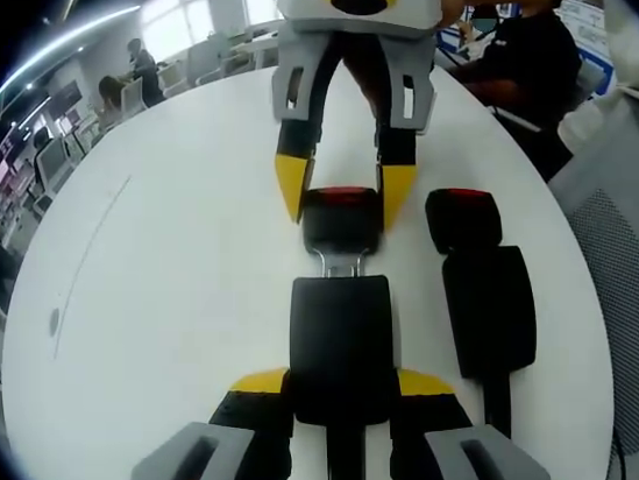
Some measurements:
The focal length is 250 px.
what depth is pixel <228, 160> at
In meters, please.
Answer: 0.261
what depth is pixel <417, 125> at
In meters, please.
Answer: 0.133
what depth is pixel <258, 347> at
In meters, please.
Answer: 0.137
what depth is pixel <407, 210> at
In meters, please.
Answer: 0.186
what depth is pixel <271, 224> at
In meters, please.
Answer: 0.193
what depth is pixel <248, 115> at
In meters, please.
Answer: 0.335
